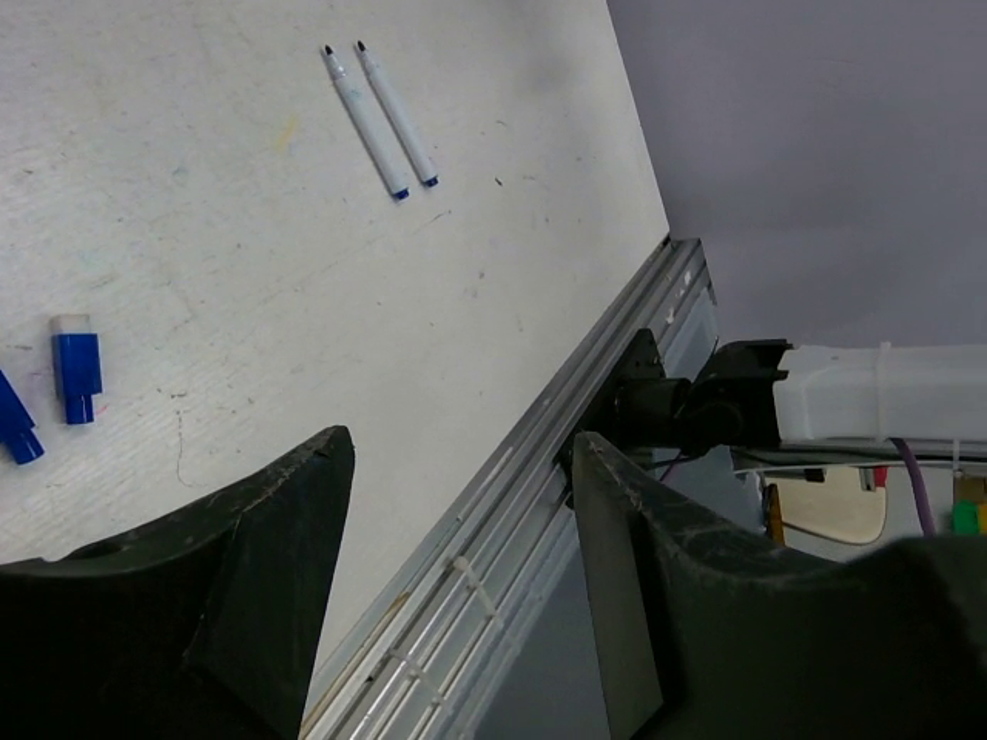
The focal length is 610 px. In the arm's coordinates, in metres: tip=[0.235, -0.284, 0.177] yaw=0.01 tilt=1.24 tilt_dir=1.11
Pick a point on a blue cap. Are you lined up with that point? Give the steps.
Blue cap: pixel (73, 347)
Going straight down, the gripper lands at: (160, 444)
Gap right in the picture ≈ -0.039 m
Gap up in the picture ≈ 0.034 m
Picture right, in the arm's axes = (cos(yaw), sin(yaw)) = (cos(0.01), sin(0.01)) = (1.000, 0.010)
Picture up, in the arm's axes = (-sin(yaw), cos(yaw)) = (-0.010, 1.000)
Move = gap right × picture right + gap up × picture up = -0.039 × (1.000, 0.010) + 0.034 × (-0.010, 1.000) = (-0.039, 0.034) m
New position = tip + move = (0.235, -0.284) + (-0.039, 0.034) = (0.196, -0.250) m
Length of the move = √((-0.039)² + 0.034²) = 0.052 m
Lined up (within 0.02 m)? 0.052 ≥ 0.02, so no
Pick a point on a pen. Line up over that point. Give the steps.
Pen: pixel (381, 85)
Going straight down, the gripper lands at: (160, 444)
Gap right in the picture ≈ 0.102 m
Gap up in the picture ≈ 0.204 m
Picture right, in the arm's axes = (cos(yaw), sin(yaw)) = (cos(0.01), sin(0.01)) = (1.000, 0.010)
Picture up, in the arm's axes = (-sin(yaw), cos(yaw)) = (-0.010, 1.000)
Move = gap right × picture right + gap up × picture up = 0.102 × (1.000, 0.010) + 0.204 × (-0.010, 1.000) = (0.100, 0.205) m
New position = tip + move = (0.235, -0.284) + (0.100, 0.205) = (0.335, -0.079) m
Length of the move = √(0.100² + 0.205²) = 0.228 m
Lined up before moving (within 0.02 m)? 0.228 ≥ 0.02, so no
